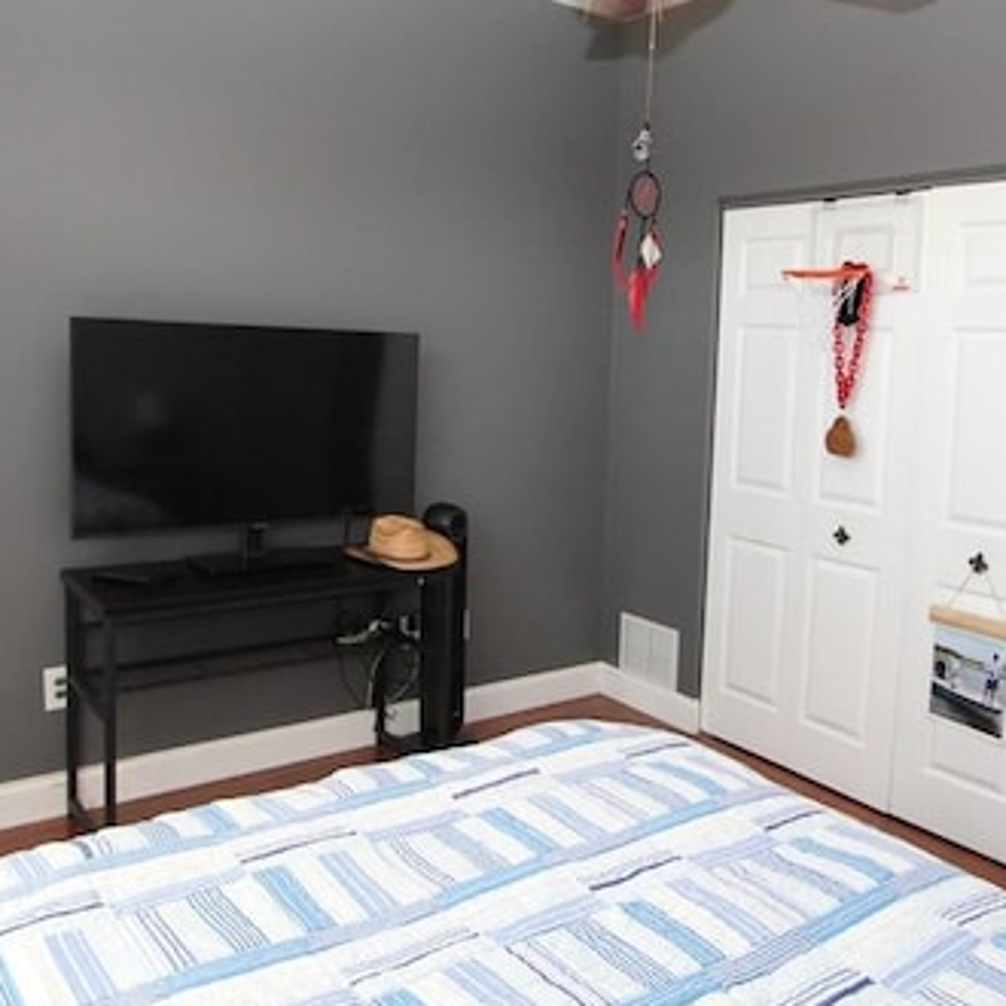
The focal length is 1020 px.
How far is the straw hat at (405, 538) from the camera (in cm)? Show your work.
Edge pixels: (367, 532), (458, 559)
Actual span ≈ 30.4 cm
Span in the image = √((458 − 367)² + (559 − 532)²) = 95 px
Depth = focal length × actual span ÷ span in the image = 1020 × 30.4 ÷ 95 = 326.4 cm
